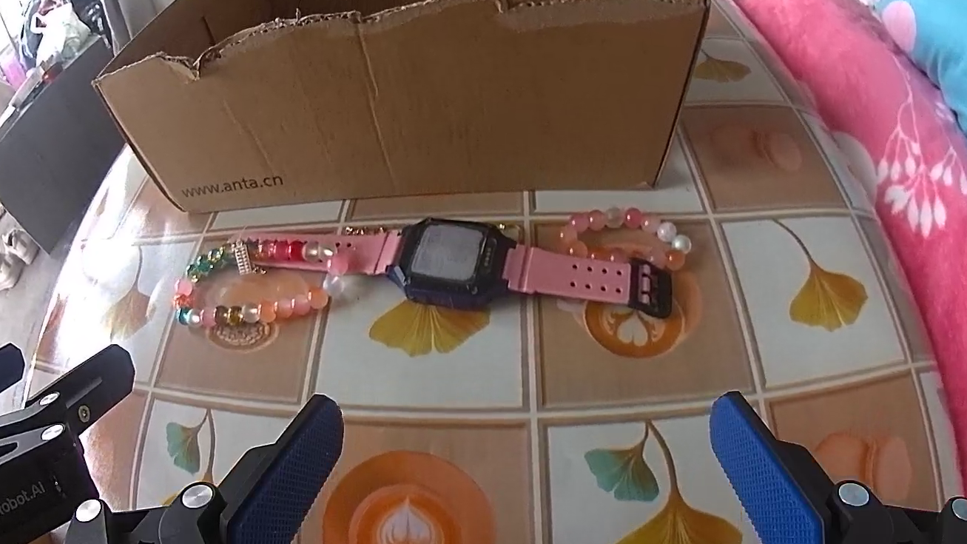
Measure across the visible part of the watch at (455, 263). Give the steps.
Physical span ≈ 16.0 cm
Edge pixels: (332, 251), (671, 286)
Span in pixels = √((671 - 332)² + (286 - 251)²) = 341 px
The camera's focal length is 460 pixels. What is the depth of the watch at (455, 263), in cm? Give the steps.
Distance from the camera = focal length · physical span / span in pixels = 460 · 16.0 / 341 = 21.6 cm
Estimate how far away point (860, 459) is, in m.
0.15
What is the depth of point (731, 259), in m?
0.21
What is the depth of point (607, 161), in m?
0.22
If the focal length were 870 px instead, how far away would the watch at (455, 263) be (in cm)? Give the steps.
Distance from the camera = focal length · physical span / span in pixels = 870 · 16.0 / 341 = 40.8 cm
